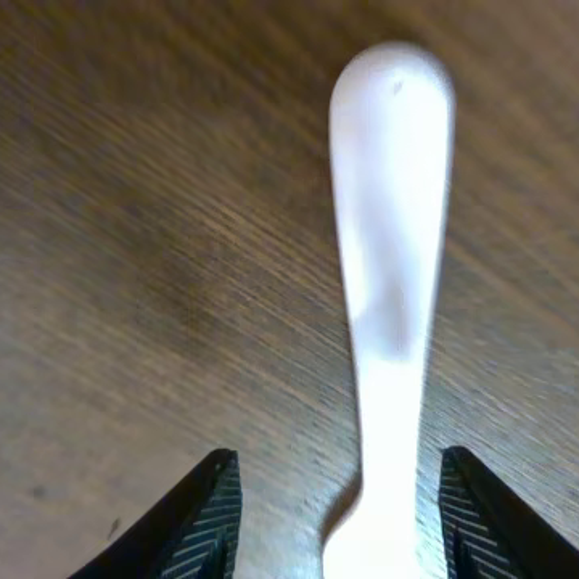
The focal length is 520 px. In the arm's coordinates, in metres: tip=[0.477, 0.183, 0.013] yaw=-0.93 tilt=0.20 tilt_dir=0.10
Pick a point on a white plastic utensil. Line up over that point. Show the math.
White plastic utensil: pixel (391, 242)
Where the gripper would land: (329, 411)
Offset right in the image ≈ 0.013 m
Offset up in the image ≈ 0.039 m
Image right, in the arm's axes = (cos(yaw), sin(yaw)) = (cos(-0.93), sin(-0.93)) = (0.598, -0.802)
Image up, in the arm's axes = (-sin(yaw), cos(yaw)) = (0.802, 0.598)
Move = offset right × image right + offset up × image up = 0.013 × (0.598, -0.802) + 0.039 × (0.802, 0.598) = (0.039, 0.013) m
Target = tip + move = (0.477, 0.183) + (0.039, 0.013) = (0.516, 0.196) m
Distance to move = √(0.039² + 0.013²) = 0.041 m
Lined up before the move (within 0.02 m)? 0.041 ≥ 0.02, so no
